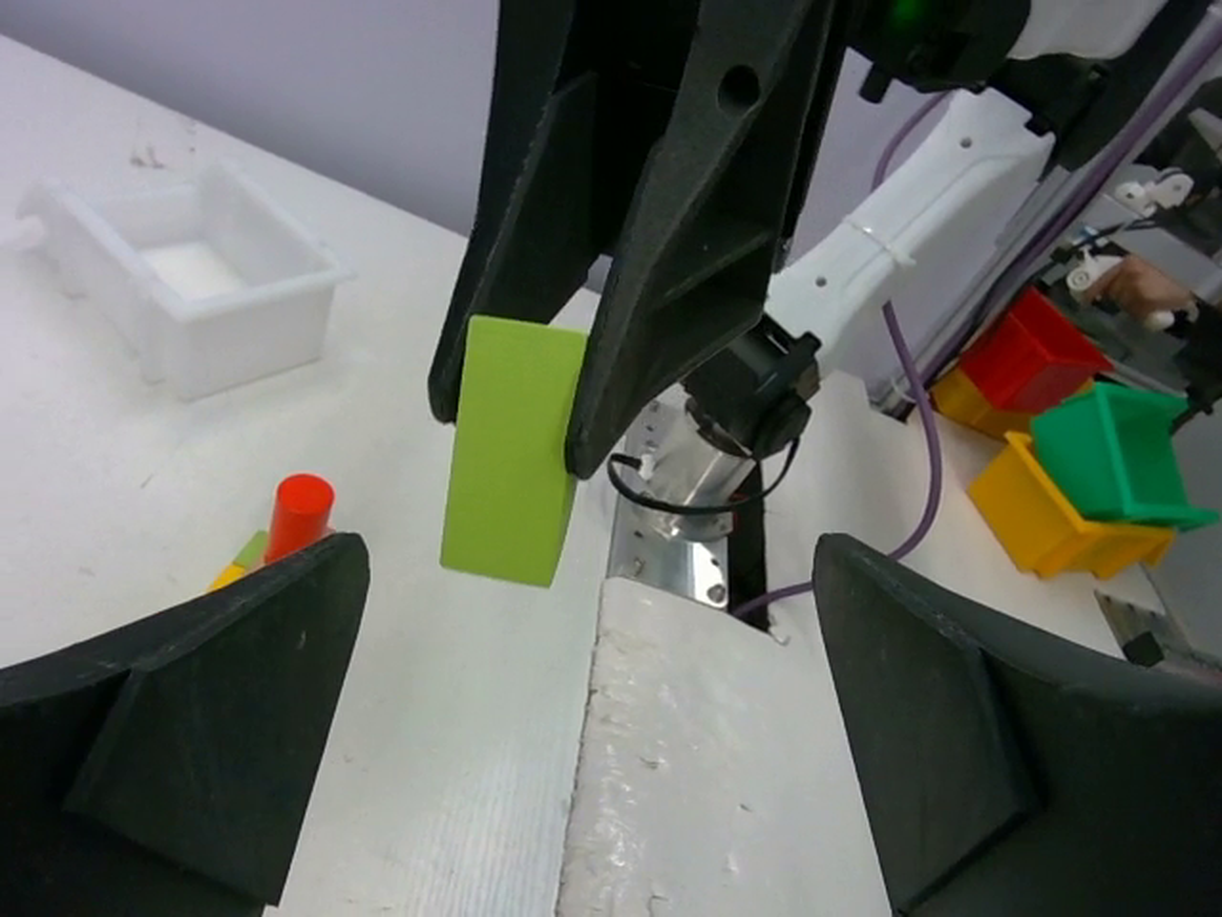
Question: If a scanner swept across the photo starting from its left edge, which would it reach first, the block at (510, 486) or the red-orange cylinder at (302, 495)?
Answer: the red-orange cylinder

Question: Leave the leftmost of the two items and take the other. Which one gets taken, the red-orange cylinder at (302, 495) or the block at (510, 486)?
Answer: the block

Question: Does the red-orange cylinder at (302, 495) fall short of being as close to the camera as the block at (510, 486)?
Answer: yes

